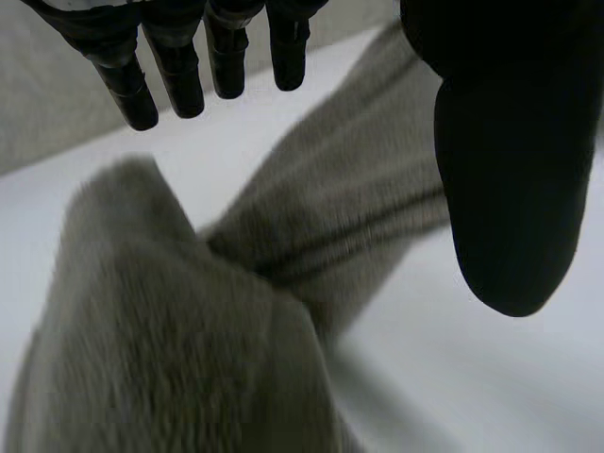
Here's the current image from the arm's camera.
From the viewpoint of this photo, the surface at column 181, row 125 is 64 centimeters away.
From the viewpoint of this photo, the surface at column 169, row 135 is 61 centimeters away.
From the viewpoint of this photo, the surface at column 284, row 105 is 63 centimeters away.
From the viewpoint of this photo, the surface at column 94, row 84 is 63 centimeters away.
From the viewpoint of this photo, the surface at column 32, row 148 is 61 centimeters away.
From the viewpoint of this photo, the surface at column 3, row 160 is 60 centimeters away.
